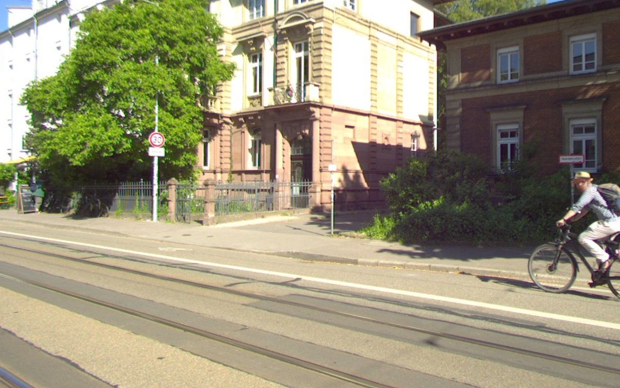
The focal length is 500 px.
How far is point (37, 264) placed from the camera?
34.7ft

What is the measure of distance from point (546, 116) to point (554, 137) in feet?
2.48

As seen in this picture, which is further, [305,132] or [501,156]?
[305,132]

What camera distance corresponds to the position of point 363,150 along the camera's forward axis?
81.8 feet

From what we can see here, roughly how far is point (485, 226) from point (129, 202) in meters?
21.0

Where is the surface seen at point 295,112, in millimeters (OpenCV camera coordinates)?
(-634, -3702, 23383)

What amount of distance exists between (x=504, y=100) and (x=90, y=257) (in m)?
14.1

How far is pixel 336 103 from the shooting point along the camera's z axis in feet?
76.8

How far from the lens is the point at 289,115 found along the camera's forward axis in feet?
77.7

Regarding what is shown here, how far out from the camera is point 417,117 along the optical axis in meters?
28.8

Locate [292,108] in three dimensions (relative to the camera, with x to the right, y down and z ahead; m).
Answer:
(-0.77, -3.80, 22.76)

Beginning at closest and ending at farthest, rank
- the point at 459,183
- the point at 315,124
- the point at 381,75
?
the point at 459,183 → the point at 315,124 → the point at 381,75

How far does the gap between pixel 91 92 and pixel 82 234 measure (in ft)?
17.9

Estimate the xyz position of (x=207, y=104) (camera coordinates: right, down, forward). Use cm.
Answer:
(-559, -477, 2798)

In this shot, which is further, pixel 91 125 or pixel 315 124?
pixel 315 124

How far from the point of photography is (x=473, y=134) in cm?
1836

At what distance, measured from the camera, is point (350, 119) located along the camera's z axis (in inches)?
955

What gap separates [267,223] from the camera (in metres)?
20.1

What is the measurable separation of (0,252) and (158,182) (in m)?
16.1

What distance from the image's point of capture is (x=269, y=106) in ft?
78.6

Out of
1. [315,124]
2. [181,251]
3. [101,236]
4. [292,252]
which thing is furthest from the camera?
[315,124]

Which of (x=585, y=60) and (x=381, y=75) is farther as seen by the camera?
(x=381, y=75)

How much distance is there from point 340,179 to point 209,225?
7.40 meters
